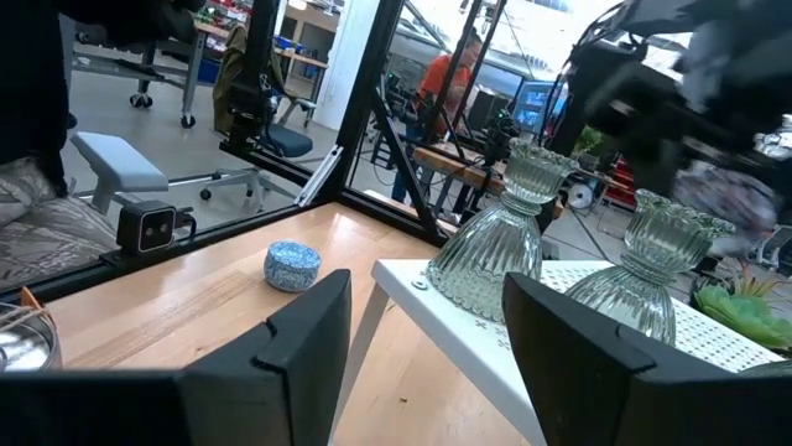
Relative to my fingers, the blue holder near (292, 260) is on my left.
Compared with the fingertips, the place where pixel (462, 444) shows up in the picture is lower.
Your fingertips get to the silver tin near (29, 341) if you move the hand 0.18 m to the left, 0.06 m down and 0.05 m forward.
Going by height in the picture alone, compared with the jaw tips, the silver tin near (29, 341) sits lower.
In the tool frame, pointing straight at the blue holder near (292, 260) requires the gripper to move down.
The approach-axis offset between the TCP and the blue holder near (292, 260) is 0.31 m.
